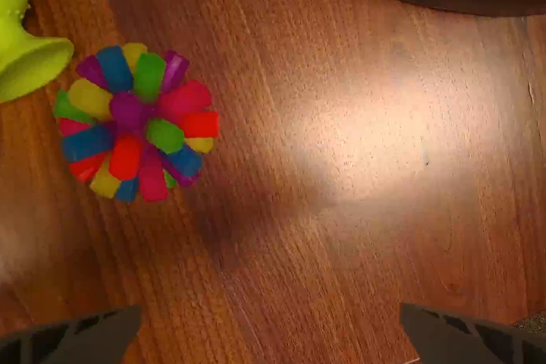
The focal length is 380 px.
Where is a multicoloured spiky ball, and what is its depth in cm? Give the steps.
Location: (139, 126)
Opposite edges: (119, 46), (156, 201)
Apparent span = √((156 − 119)² + (201 − 46)²) = 159 px
True span ≈ 6.8 cm
Depth = focal length × true span ÷ apparent span = 380 × 6.8 ÷ 159 = 16.3 cm
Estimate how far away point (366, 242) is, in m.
0.230
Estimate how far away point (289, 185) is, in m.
0.221
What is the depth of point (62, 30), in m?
0.200
